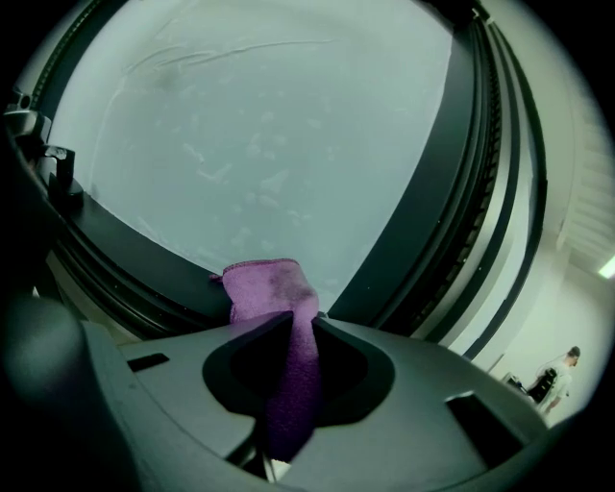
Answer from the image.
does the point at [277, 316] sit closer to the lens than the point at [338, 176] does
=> Yes.
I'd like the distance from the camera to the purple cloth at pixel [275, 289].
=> 4.7in.
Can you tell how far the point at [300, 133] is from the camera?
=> 4.2in.
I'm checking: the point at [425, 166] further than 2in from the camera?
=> Yes.
